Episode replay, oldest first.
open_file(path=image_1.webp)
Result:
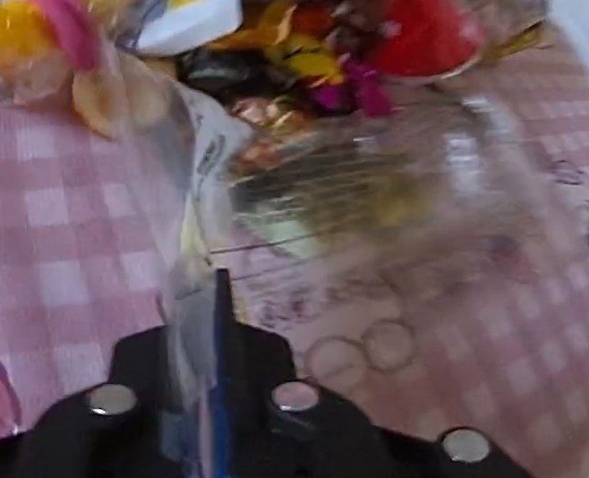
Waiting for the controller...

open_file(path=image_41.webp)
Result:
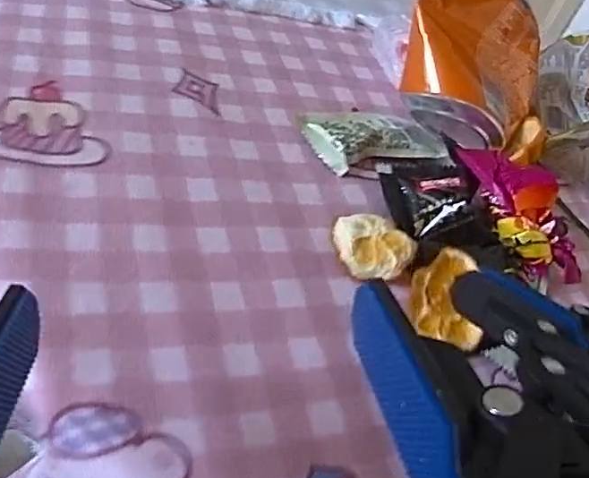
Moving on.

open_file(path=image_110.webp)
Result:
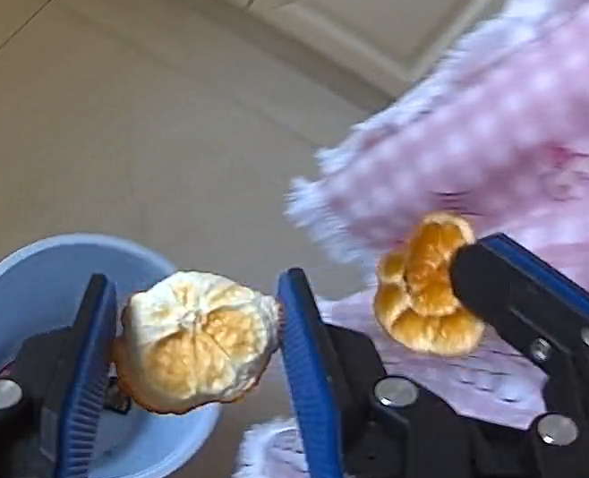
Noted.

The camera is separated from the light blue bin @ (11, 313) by 51.3 centimeters.
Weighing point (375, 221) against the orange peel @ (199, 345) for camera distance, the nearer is the orange peel @ (199, 345).
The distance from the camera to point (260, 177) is 95.9 centimeters.
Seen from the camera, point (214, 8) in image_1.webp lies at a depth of 15.4 centimeters.
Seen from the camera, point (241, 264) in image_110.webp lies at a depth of 87.1 centimeters.
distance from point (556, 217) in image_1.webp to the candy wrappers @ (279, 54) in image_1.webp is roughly 16.4 centimeters
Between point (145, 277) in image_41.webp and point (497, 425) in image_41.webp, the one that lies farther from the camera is point (145, 277) in image_41.webp.
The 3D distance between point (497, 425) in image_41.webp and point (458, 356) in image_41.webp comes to 2.0 centimeters.
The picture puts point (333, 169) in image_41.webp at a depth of 25.2 centimeters.
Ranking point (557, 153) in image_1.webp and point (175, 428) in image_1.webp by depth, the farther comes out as point (557, 153) in image_1.webp.
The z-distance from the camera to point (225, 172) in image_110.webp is 92.9 centimeters.
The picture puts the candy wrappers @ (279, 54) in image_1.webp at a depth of 18.3 centimeters.
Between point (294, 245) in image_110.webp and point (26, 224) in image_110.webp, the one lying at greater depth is point (294, 245) in image_110.webp.
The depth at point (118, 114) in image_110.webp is 87.5 centimeters.
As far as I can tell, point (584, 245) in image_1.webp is 25.4 centimeters from the camera.
